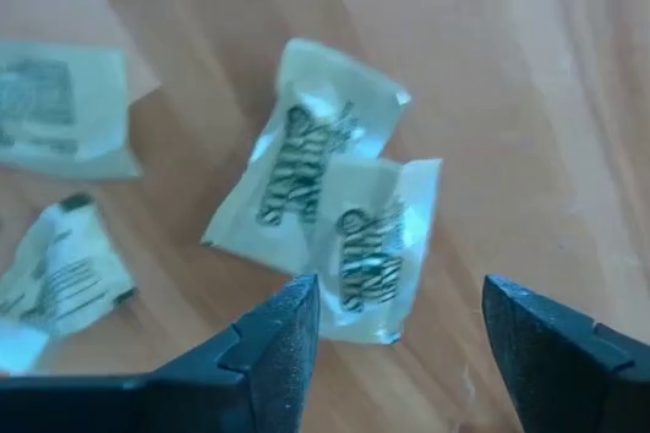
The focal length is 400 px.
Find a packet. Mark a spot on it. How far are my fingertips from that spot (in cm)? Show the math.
Where the fingertips would meet: pixel (406, 289), depth ≈ 10.9 cm
Packet: pixel (48, 87), depth ≈ 10.0 cm
Ahead = object depth - fingertip depth = 10.0 - 10.9 = -0.9 cm
Right of the fingertips ≈ -9.2 cm
Down from the fingertips ≈ -5.3 cm
Distance = √(ahead² + right² + down²) = √((-0.9)² + (-9.2)² + (-5.3)²) = 10.7 cm
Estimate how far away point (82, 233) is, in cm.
11.1
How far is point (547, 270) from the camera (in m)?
0.124
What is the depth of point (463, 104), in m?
0.106
